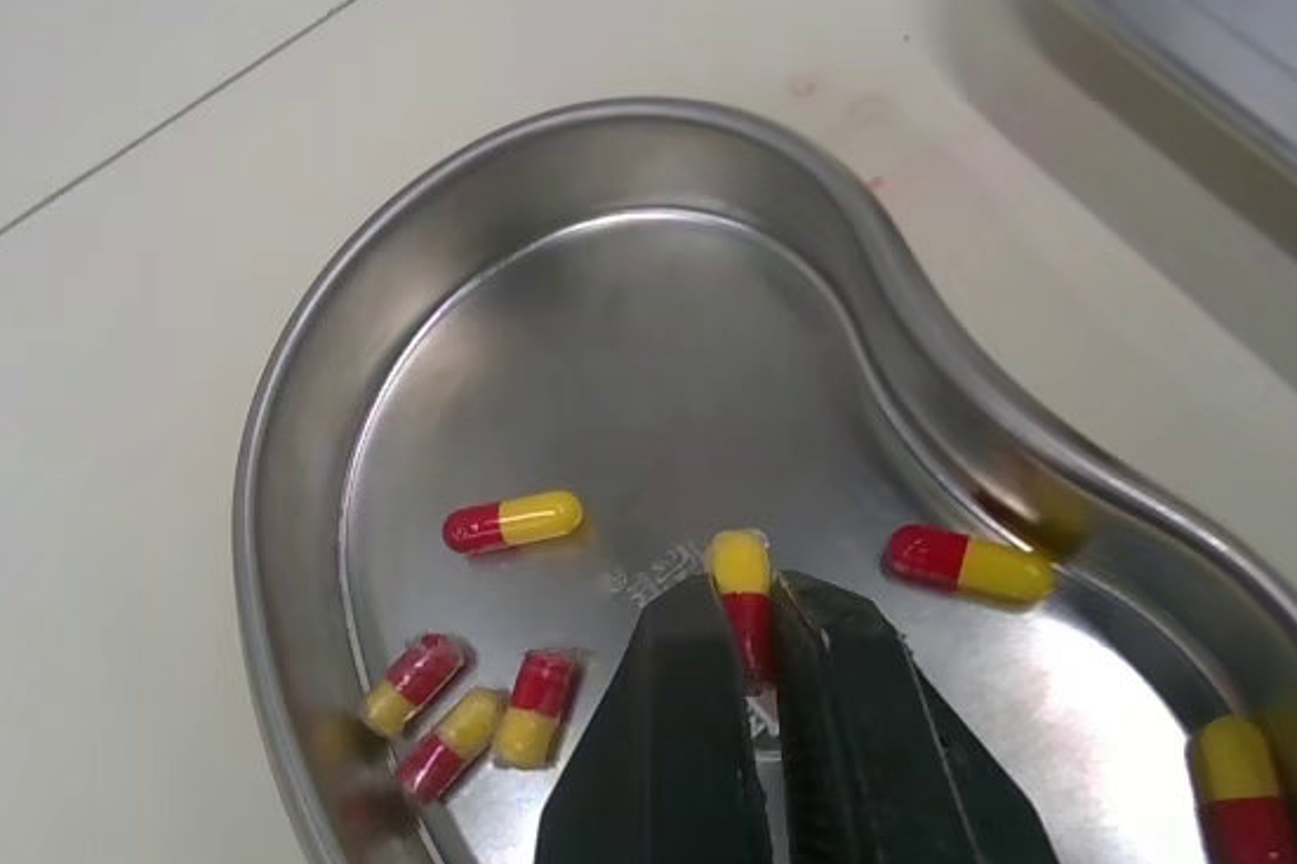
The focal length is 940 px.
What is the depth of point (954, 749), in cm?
7.0
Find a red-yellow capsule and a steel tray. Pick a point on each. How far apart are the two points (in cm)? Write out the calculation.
Red-yellow capsule: at (502, 526), depth: about 15.5 cm
Steel tray: at (643, 304), depth: about 16.9 cm
Offset in the image plane: about 4.6 cm
Depth offset = 16.9 - 15.5 = 1.4 cm
Straight-line distance = sqrt(offset in the image plane^2 + depth offset^2) = sqrt(4.6^2 + 1.4^2) = 4.8 cm
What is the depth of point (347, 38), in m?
0.23
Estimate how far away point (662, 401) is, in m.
0.16
